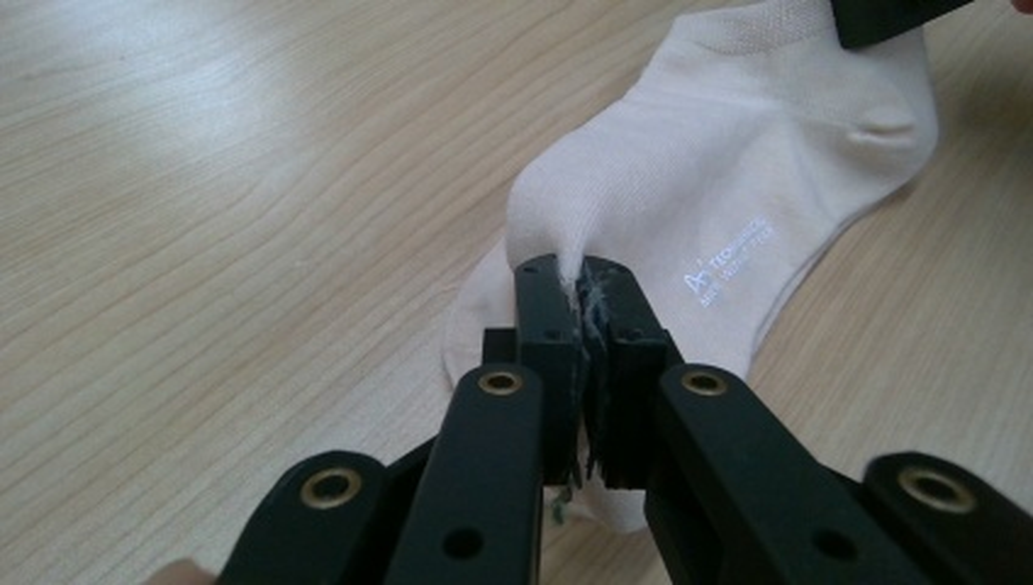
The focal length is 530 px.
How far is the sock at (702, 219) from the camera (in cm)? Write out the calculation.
Physical span ≈ 8.0 cm
Opposite edges: (589, 123), (790, 293)
Apparent span = √((790 − 589)² + (293 − 123)²) = 263 px
Depth = focal length × physical span / apparent span = 530 × 8.0 / 263 = 16.1 cm
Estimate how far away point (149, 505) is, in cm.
11.9
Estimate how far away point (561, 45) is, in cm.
21.6
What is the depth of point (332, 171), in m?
0.173
